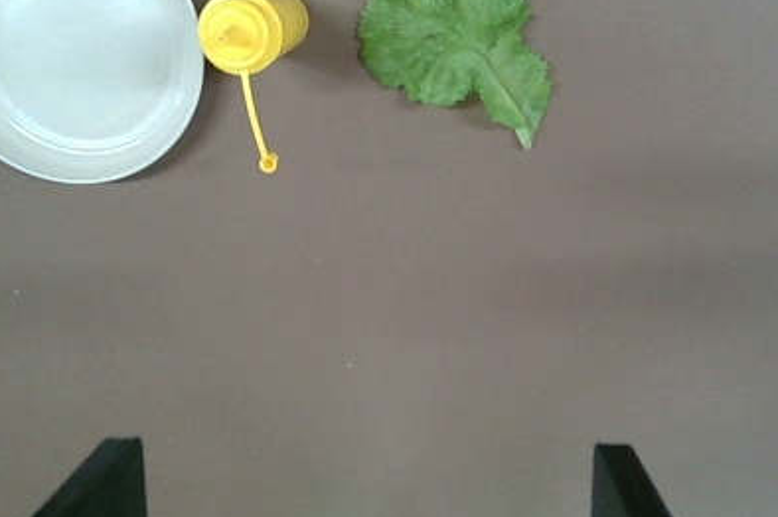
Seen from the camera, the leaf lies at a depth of 21.8 inches.
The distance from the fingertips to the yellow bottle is 11.9 inches.
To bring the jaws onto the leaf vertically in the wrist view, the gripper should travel 5.4 inches up.
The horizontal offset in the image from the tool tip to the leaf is 1.1 inches right.
